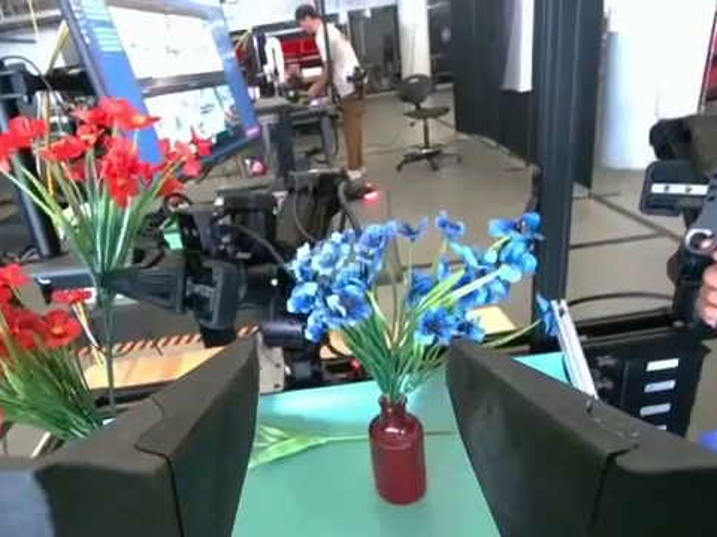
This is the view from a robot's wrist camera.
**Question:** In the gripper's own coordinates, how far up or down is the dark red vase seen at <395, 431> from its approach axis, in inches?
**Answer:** You'd move 10.7 inches down.

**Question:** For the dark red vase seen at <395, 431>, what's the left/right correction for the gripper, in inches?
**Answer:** Around 2.9 inches to the right.

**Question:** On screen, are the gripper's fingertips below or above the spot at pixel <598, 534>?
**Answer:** In the photo, the gripper's fingertips are above the spot at pixel <598, 534>.

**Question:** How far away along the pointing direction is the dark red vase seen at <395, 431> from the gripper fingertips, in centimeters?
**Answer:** About 31.9 centimeters along the axis.

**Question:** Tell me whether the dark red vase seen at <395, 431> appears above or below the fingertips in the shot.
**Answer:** In the shot, the dark red vase seen at <395, 431> is below the fingertips.

